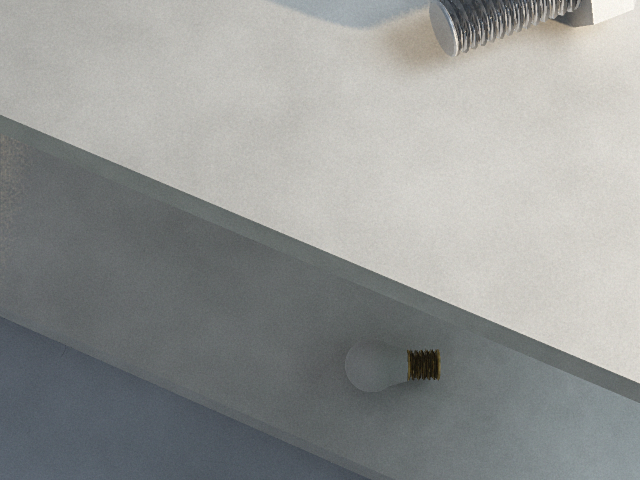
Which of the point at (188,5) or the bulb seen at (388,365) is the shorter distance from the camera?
The point at (188,5)

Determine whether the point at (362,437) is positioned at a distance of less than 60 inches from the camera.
Yes

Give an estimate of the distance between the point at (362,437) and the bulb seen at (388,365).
1.3 inches

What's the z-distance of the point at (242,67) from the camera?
21.4 inches

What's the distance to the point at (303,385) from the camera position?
28.3 inches

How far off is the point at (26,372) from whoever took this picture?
29.0 inches

